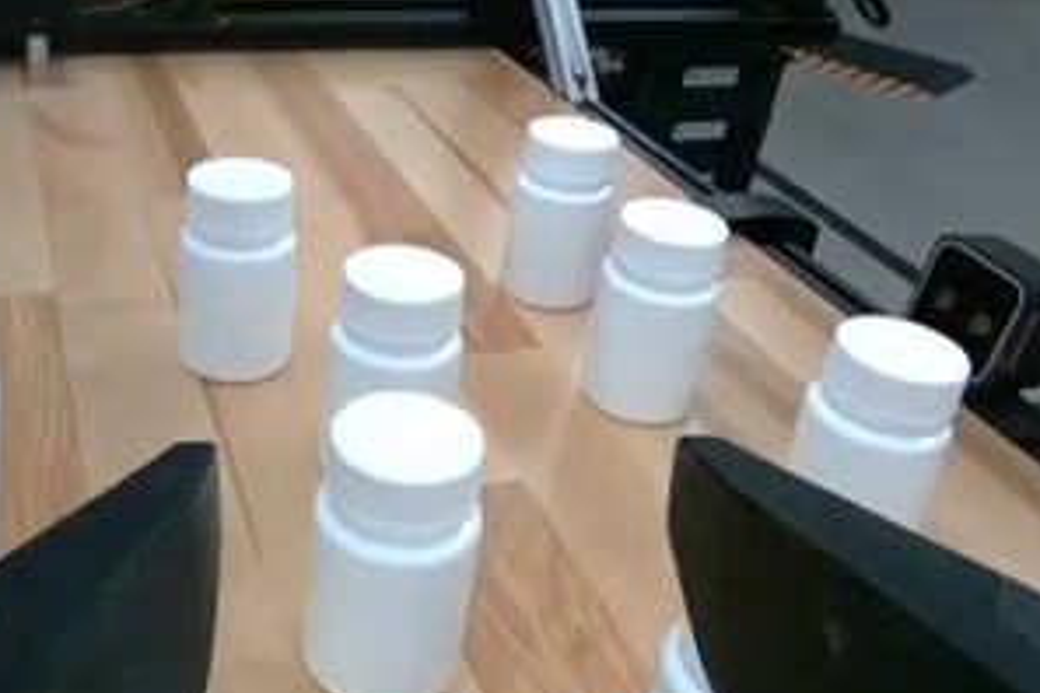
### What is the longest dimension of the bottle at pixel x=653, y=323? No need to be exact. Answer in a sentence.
The maximum extent of the bottle at pixel x=653, y=323 is roughly 8 centimetres.

